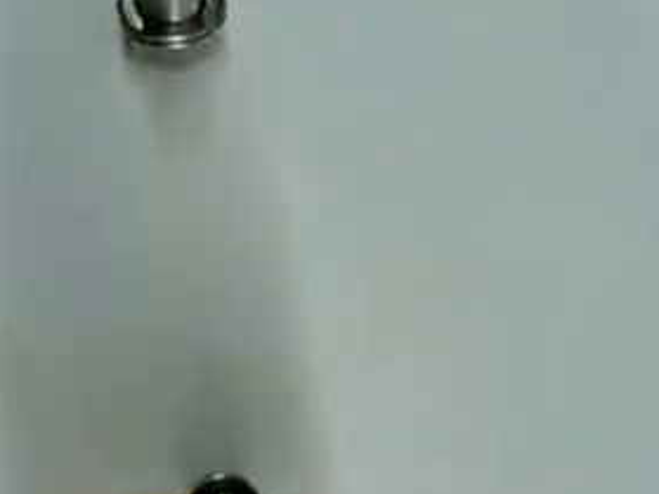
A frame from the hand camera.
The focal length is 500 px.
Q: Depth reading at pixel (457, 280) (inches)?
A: ~6.3 inches.
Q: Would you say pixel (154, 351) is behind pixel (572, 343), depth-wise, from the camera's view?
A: No.
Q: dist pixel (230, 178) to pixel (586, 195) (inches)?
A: ~5.6 inches.
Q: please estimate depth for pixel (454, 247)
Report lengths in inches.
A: ~6.4 inches.
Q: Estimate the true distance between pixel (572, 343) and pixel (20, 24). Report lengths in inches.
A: ~9.2 inches.
